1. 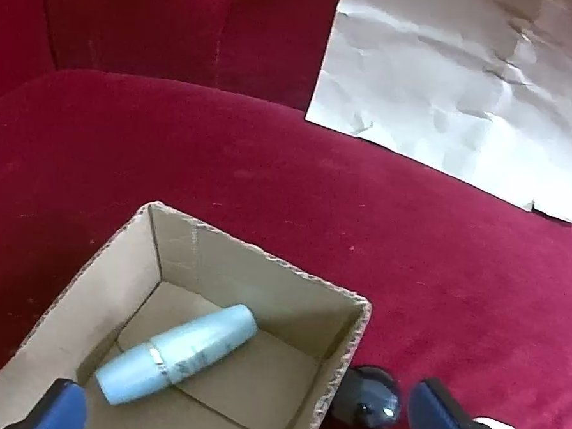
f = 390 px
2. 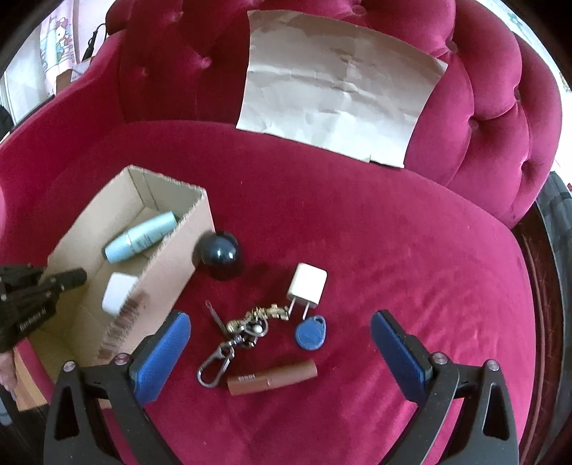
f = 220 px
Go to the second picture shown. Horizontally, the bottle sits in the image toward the left.
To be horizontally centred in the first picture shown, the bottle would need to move right.
